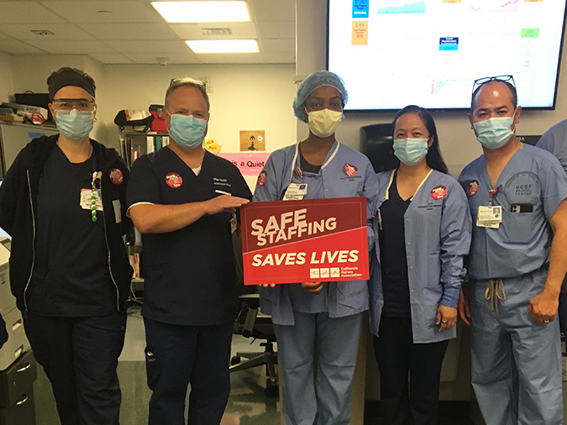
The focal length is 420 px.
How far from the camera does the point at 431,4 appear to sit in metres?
2.33

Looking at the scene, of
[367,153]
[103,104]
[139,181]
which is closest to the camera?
[139,181]

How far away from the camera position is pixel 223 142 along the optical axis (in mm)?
6950

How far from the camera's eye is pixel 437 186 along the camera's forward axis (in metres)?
1.78

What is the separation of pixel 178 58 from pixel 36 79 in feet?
6.65

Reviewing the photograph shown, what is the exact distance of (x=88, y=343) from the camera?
1.69 meters

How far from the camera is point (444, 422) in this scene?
247cm

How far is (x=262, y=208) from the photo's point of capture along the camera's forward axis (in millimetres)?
1606

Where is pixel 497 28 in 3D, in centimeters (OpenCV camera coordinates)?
(120, -104, 236)

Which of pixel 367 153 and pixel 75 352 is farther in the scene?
pixel 367 153

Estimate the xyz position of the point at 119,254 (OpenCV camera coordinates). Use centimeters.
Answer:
(-67, 17, 173)

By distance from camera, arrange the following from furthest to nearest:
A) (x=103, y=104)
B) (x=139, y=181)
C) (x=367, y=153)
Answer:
1. (x=103, y=104)
2. (x=367, y=153)
3. (x=139, y=181)

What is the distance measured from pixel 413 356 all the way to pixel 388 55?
162 cm

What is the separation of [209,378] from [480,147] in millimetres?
2001

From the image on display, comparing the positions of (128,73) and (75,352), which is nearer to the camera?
(75,352)

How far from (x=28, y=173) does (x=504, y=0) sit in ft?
8.31

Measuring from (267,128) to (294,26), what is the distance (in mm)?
2260

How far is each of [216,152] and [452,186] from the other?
118 inches

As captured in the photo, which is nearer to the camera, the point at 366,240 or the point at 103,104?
the point at 366,240

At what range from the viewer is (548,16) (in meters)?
2.35

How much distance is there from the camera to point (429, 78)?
2422 mm

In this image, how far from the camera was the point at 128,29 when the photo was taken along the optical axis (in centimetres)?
489

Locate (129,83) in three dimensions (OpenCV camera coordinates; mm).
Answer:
(-2438, -2046, 6725)
